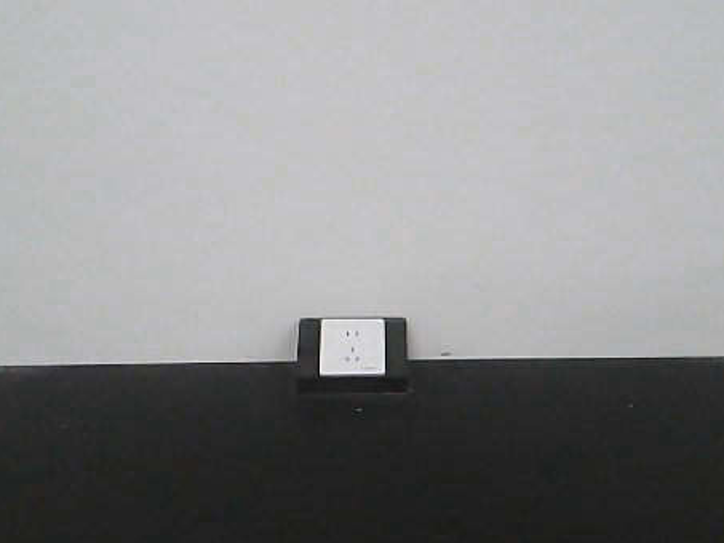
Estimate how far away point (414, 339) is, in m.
1.101
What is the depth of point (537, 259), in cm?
105.4
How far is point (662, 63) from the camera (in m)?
0.963
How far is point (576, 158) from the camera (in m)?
1.001
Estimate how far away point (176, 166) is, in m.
0.988
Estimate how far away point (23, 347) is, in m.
1.093
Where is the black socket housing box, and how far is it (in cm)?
(357, 355), 103.7 cm
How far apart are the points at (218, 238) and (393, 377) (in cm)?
29.3
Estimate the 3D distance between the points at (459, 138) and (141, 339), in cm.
51.1
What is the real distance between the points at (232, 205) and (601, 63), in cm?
49.2
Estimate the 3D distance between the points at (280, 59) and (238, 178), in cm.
15.4
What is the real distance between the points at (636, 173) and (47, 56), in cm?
73.6
